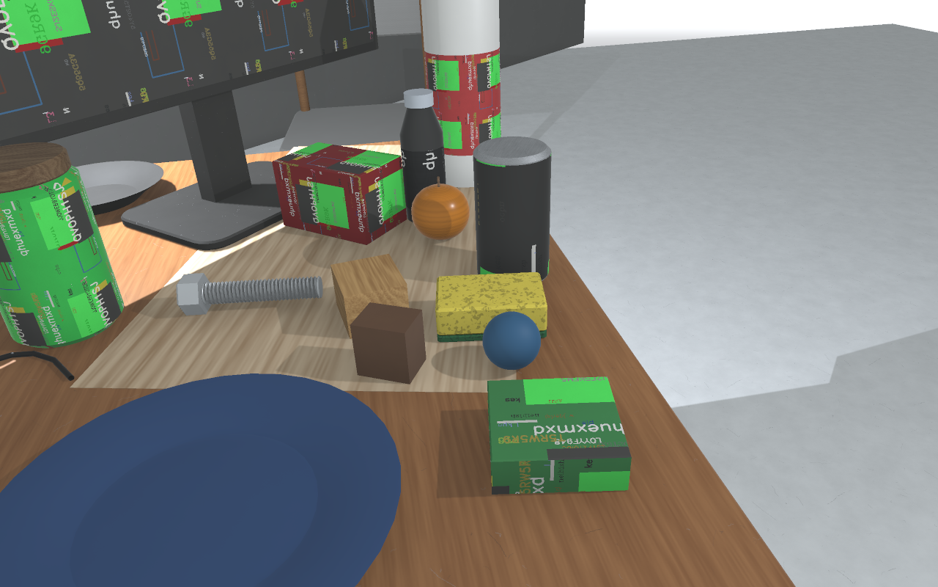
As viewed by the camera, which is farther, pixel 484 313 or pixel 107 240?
pixel 107 240

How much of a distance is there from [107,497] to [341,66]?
3.459 meters

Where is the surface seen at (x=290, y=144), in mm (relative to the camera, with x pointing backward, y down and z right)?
(-1759, -384, -462)

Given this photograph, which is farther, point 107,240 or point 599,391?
point 107,240

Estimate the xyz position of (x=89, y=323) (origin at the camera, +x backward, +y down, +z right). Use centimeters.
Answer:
(-55.5, 2.4, -31.0)

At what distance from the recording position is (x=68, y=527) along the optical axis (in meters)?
0.383

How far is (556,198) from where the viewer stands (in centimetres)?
258.1

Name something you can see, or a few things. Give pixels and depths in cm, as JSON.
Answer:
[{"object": "sponge", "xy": [486, 301], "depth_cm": 53.1}, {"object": "can", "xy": [512, 205], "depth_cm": 56.3}]

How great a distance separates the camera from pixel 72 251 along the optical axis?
52.9 cm

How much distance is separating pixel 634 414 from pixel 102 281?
436mm

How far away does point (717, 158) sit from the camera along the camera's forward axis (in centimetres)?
289.6

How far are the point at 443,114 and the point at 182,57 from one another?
28.4 cm

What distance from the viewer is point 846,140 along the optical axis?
3038mm

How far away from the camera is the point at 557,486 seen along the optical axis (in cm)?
39.5

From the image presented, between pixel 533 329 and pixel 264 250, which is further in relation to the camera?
pixel 264 250

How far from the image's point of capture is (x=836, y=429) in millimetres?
1422

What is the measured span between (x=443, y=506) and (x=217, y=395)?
0.607 feet

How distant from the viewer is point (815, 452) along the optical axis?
4.485 feet
